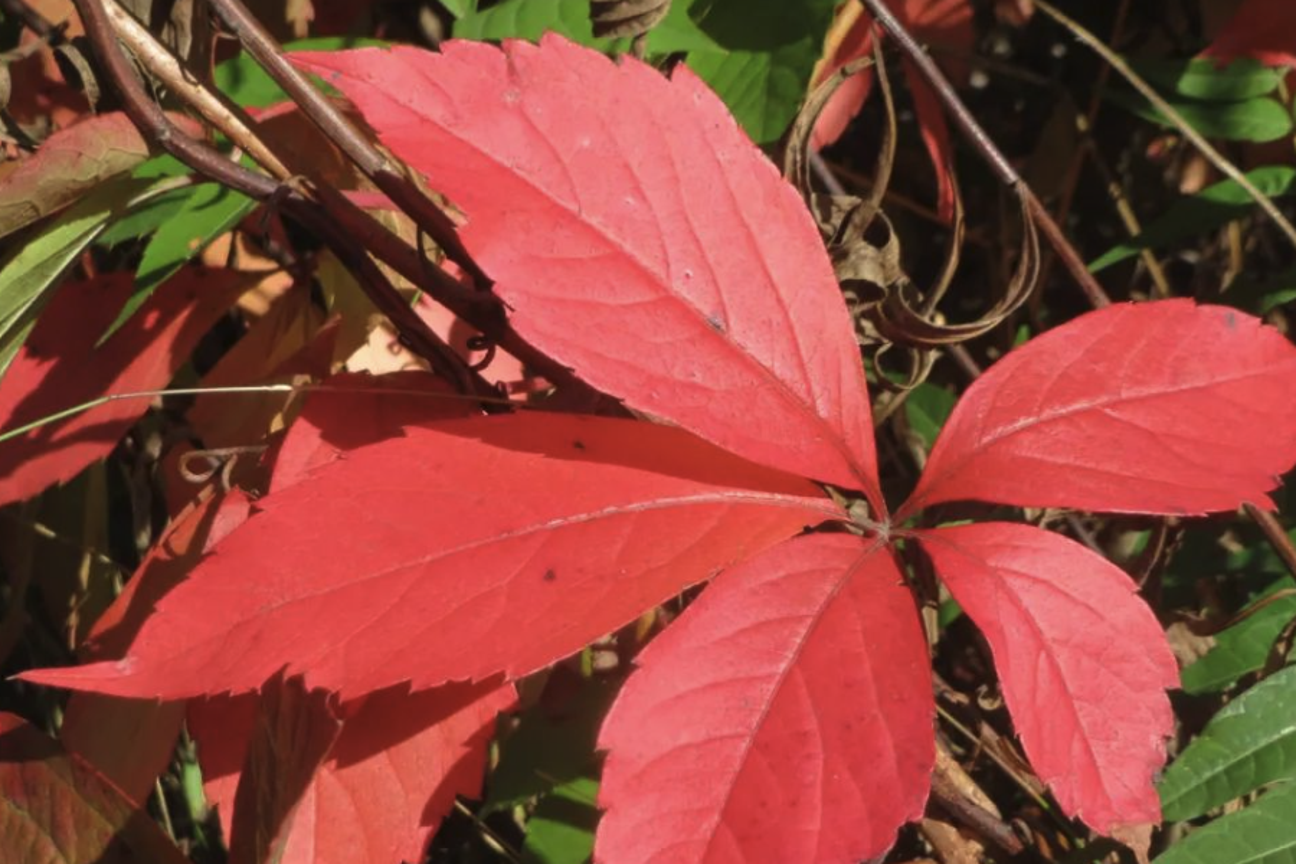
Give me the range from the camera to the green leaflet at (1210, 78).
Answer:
0.341 m
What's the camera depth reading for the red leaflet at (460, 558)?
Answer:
0.233 m
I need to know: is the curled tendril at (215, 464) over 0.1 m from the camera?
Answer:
Yes
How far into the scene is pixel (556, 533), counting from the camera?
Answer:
0.236 m
